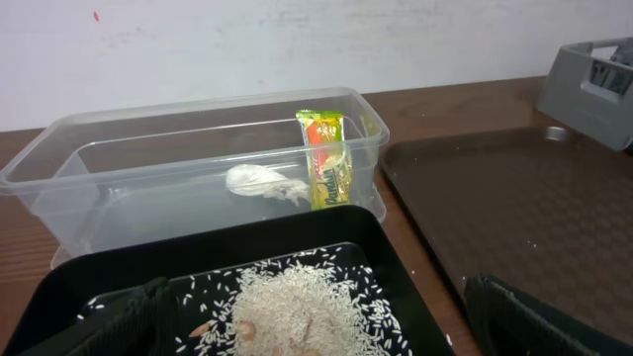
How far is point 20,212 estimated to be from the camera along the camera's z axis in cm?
36.2

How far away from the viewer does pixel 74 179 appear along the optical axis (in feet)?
0.775

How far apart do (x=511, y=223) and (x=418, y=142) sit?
0.161 meters

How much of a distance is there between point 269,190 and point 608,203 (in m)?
0.361

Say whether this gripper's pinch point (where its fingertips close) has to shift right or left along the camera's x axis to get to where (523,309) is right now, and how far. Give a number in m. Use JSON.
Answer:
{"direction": "right", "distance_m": 0.045}

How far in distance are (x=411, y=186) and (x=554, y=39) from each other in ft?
1.714

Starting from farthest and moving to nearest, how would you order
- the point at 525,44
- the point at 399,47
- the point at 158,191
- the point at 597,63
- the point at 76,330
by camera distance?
the point at 525,44 > the point at 399,47 > the point at 597,63 > the point at 158,191 > the point at 76,330

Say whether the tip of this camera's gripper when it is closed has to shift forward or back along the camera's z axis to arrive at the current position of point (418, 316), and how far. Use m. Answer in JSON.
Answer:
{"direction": "forward", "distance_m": 0.121}

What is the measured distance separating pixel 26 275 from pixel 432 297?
0.362 metres

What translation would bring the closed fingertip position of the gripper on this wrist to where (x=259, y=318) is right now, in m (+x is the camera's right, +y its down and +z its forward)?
(-0.045, 0.073, 0.149)

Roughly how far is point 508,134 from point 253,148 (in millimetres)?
356

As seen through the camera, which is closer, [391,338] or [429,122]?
[391,338]

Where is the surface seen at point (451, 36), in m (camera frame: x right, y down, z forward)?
(0.242, -0.261, 0.585)

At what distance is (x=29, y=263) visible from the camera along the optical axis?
0.992ft

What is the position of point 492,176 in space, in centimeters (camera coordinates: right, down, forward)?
(20.8, -0.2, 38.5)

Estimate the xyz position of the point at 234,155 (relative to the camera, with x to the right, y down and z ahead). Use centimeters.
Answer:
(-6.8, -1.8, 25.8)

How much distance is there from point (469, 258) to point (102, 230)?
0.324 m

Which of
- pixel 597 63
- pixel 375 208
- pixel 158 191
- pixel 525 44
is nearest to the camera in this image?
pixel 158 191

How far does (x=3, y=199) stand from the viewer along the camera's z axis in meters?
0.382

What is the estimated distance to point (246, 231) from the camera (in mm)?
277

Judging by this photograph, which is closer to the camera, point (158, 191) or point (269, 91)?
point (158, 191)

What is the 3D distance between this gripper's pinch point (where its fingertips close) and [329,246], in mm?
212

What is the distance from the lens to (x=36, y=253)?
12.25 inches

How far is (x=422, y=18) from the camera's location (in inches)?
21.95

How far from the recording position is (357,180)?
0.306 m

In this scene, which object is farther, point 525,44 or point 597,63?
point 525,44

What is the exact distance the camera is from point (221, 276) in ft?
0.917
